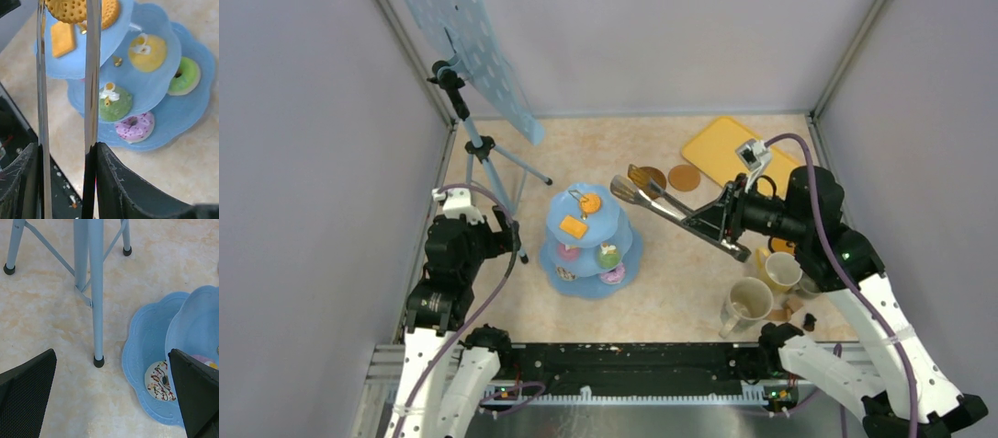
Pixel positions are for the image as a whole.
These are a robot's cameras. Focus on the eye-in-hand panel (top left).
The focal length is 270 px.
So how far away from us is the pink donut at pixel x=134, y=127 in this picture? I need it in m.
0.456
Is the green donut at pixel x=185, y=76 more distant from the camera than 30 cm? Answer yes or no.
yes
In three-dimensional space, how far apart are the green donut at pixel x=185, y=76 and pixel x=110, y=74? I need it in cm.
12.4
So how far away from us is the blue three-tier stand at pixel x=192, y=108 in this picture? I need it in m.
0.456
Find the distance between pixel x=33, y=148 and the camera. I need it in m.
0.125
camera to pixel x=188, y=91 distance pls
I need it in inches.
18.2
